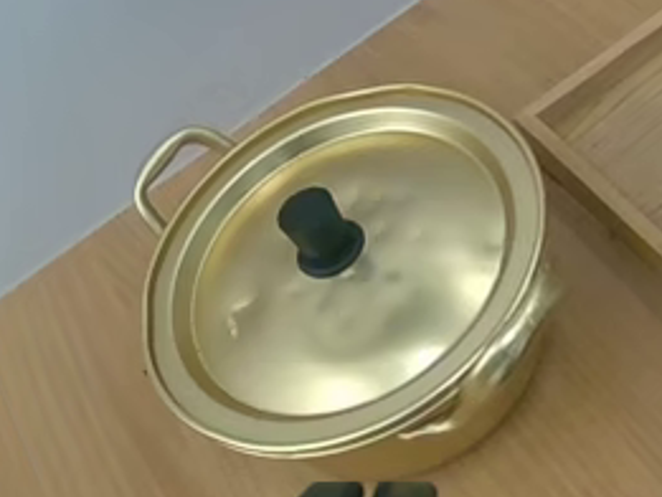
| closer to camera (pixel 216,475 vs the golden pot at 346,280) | golden pot at 346,280 |
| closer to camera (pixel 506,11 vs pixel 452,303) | pixel 452,303 |
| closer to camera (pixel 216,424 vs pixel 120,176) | pixel 216,424 |
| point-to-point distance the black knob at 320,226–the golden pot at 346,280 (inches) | 0.9 |
